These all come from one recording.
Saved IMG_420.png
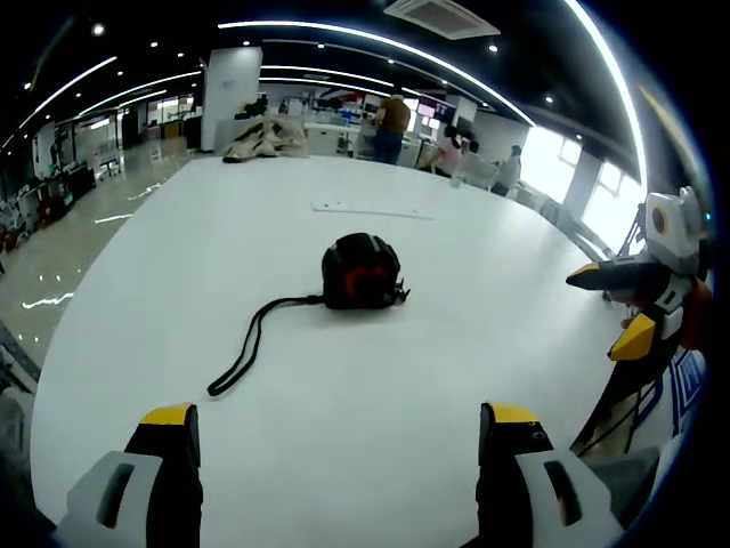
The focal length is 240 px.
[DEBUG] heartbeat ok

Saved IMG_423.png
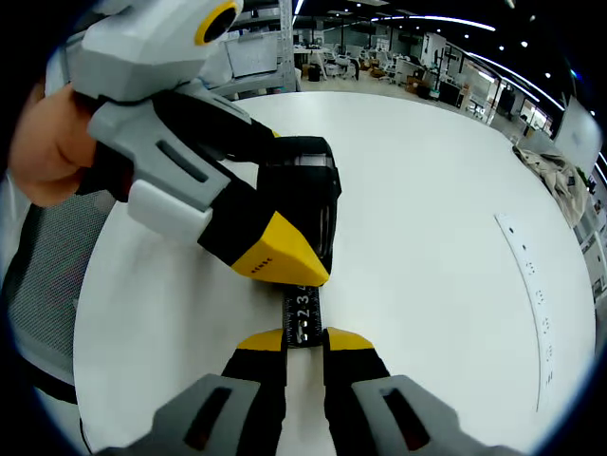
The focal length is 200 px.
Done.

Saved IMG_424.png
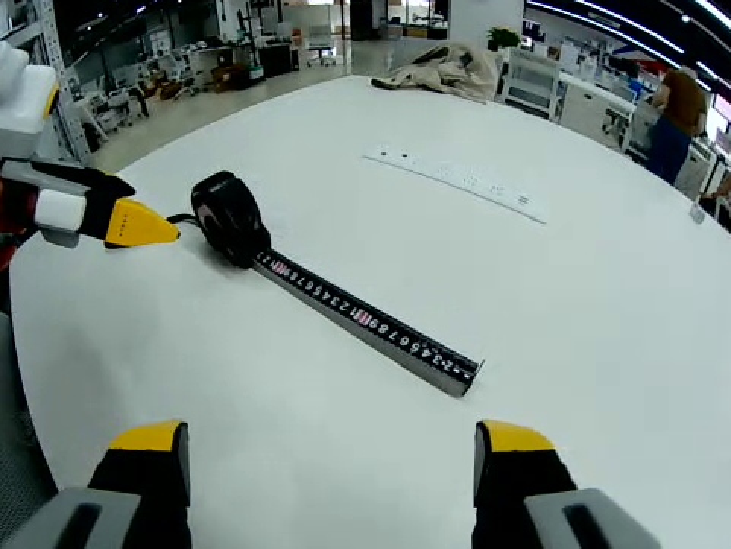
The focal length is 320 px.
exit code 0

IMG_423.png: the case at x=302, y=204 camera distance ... 10.0 cm
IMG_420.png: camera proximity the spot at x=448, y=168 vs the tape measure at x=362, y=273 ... The tape measure at x=362, y=273
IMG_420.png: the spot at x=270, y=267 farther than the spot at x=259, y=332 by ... 8.7 cm
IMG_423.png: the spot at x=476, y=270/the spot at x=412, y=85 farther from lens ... The spot at x=412, y=85
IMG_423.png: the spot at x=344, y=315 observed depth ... 13.3 cm
